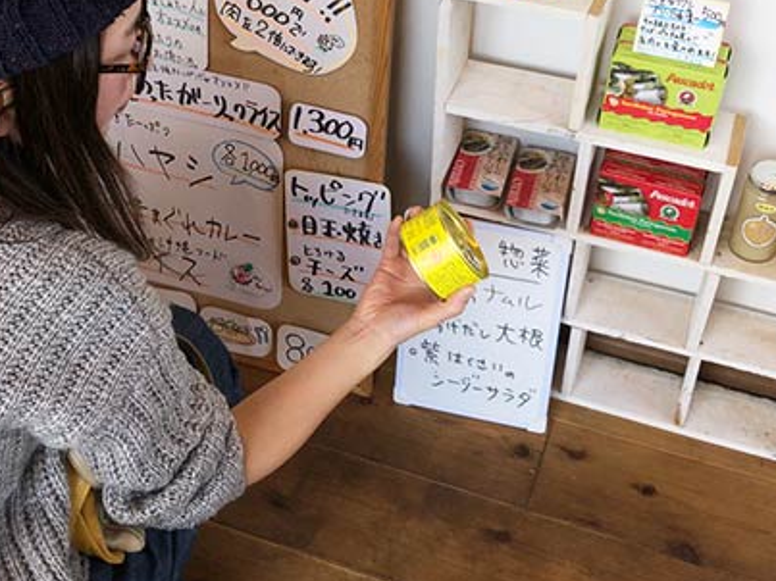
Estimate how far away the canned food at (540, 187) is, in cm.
163.8
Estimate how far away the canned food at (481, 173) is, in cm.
165.1
